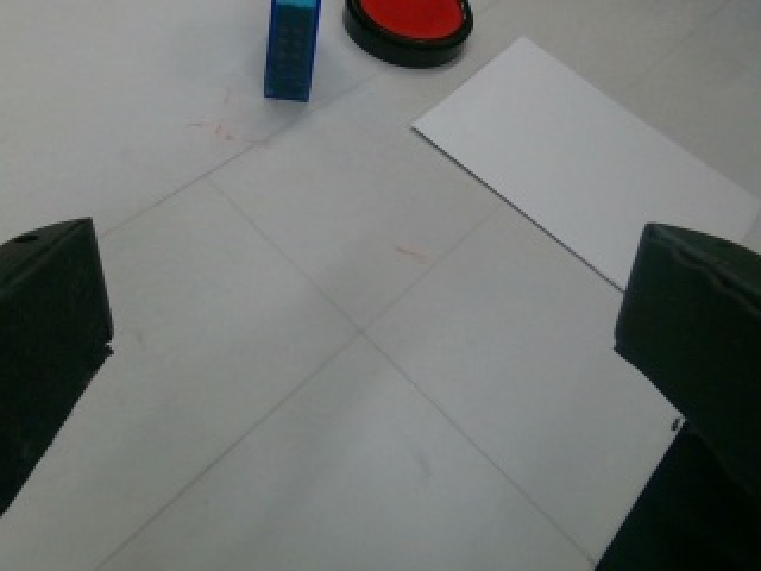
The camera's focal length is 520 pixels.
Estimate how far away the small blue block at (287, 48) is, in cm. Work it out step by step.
Physical size ≈ 2.0 cm
Opposite edges: (266, 47), (314, 51)
Size in pixels = √((314 − 266)² + (51 − 47)²) = 48 px
Depth = focal length × physical size / size in pixels = 520 × 2.0 / 48 = 21.7 cm
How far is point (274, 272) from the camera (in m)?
0.196
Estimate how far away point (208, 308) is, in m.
0.184
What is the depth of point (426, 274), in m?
0.206
